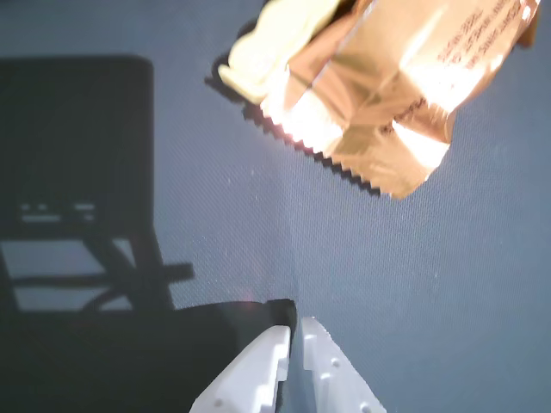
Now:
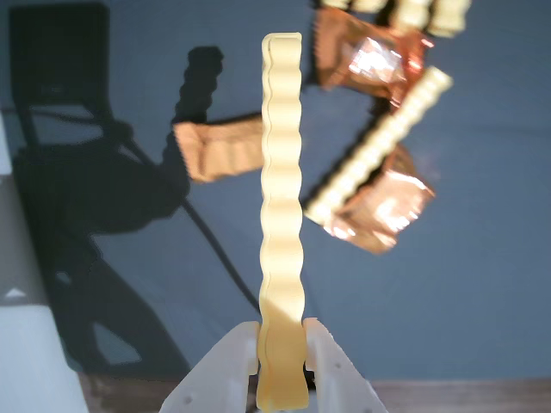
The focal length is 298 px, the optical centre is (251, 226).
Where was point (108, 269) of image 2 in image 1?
out of view
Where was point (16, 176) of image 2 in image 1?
out of view
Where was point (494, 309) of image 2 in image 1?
out of view
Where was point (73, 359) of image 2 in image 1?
out of view
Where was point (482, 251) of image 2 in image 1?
out of view
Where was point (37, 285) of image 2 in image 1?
out of view
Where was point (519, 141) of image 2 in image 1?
out of view
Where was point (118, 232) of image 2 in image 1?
out of view
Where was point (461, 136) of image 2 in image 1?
out of view
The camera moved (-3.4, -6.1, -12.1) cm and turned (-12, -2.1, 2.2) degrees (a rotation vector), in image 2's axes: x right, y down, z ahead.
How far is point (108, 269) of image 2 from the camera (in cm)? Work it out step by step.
Match in image 1: out of view, so can't triangulate
Estimated depth ≈ 24.0 cm
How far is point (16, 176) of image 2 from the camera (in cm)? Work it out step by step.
Match in image 1: out of view, so can't triangulate
Estimated depth ≈ 22.2 cm
